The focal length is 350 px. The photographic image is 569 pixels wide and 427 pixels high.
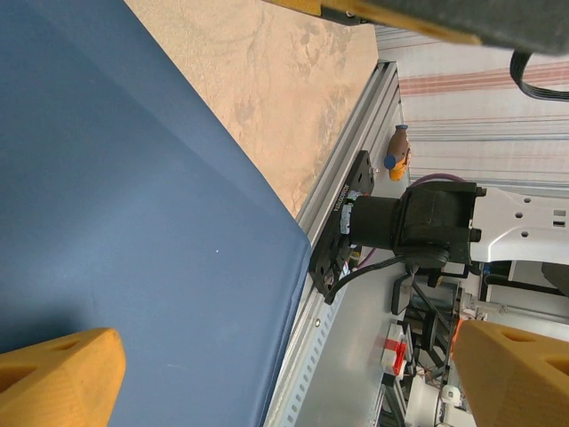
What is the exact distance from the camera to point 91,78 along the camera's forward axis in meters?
0.141

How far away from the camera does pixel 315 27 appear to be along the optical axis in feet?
1.085

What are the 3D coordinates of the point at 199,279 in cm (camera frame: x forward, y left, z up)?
(20.8, 4.9, -4.1)

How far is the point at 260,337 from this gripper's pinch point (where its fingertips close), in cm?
19.9

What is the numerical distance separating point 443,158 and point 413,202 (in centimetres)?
38.4

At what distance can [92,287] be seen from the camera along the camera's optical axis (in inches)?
5.77

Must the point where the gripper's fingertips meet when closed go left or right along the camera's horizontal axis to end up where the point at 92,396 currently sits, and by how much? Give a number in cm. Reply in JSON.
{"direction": "left", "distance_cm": 4.6}

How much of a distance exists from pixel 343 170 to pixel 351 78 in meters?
0.112

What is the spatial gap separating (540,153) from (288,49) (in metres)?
0.543

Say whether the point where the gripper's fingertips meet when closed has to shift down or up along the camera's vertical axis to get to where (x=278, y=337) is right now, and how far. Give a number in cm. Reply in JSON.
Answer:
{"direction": "down", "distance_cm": 7.8}

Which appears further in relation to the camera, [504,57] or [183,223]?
[504,57]

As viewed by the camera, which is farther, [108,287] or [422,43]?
[422,43]

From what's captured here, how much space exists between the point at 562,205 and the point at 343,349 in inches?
13.18

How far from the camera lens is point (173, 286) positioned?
0.190m

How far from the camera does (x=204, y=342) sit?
0.218 m

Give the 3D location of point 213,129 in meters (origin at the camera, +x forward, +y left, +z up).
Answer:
(0.210, 0.041, 0.050)

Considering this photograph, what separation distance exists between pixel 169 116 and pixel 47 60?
0.197ft

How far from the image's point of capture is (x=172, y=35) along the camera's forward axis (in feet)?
0.628

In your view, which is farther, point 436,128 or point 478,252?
point 436,128

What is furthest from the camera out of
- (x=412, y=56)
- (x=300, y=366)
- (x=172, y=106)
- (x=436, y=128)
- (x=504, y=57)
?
(x=436, y=128)

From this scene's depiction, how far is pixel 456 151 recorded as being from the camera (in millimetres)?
667

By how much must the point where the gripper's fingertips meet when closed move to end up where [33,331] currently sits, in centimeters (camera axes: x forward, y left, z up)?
(3.2, 9.2, -1.0)

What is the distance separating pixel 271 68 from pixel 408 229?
0.212 metres

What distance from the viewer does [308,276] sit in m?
0.378

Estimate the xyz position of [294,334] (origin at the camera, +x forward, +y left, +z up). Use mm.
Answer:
(361, -14, -129)

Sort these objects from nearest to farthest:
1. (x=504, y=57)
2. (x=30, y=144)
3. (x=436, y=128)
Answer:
1. (x=30, y=144)
2. (x=504, y=57)
3. (x=436, y=128)

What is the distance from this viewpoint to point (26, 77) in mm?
121
